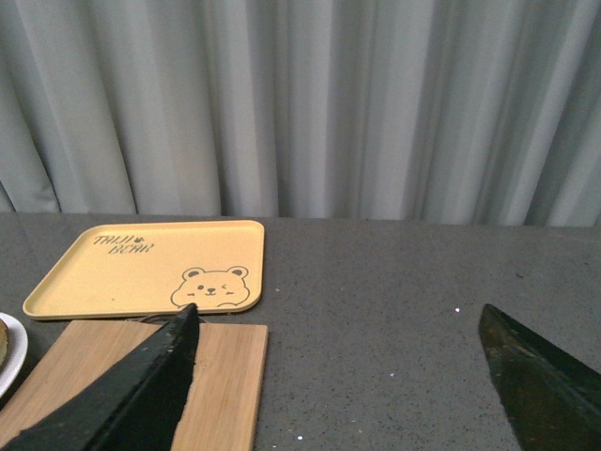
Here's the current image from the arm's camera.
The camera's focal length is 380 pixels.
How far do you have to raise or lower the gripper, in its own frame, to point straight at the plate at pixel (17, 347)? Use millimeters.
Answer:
down 242 mm
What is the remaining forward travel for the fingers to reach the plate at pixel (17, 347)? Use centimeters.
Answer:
approximately 20.8 cm
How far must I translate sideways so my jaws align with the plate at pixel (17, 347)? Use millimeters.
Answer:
left 317 mm
